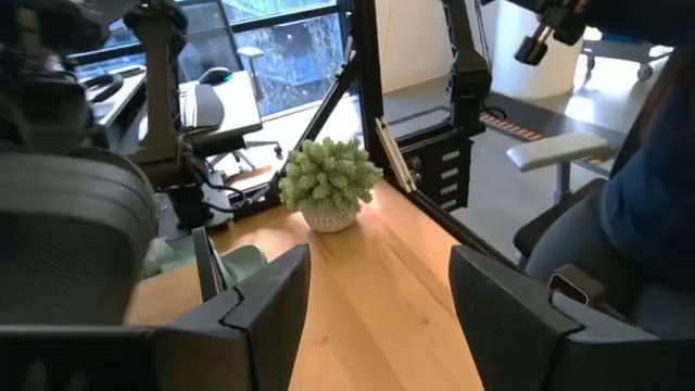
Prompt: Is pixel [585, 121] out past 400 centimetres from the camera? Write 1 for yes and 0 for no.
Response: 0

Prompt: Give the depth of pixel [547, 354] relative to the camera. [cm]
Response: 6.2 centimetres

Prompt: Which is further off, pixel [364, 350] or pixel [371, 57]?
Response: pixel [371, 57]

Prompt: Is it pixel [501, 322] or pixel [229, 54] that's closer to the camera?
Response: pixel [501, 322]

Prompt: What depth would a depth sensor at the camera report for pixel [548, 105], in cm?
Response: 267.2 centimetres

